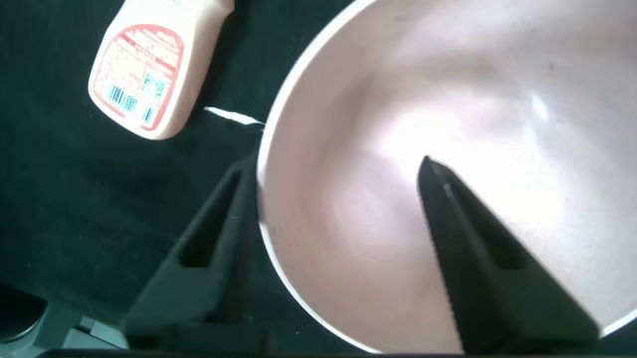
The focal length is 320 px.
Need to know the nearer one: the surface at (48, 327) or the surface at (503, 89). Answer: The surface at (503, 89)
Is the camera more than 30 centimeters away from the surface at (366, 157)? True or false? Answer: False
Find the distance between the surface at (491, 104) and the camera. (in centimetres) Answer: 17.3 centimeters
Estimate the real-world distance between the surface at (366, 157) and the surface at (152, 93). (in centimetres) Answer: 11.8 centimeters
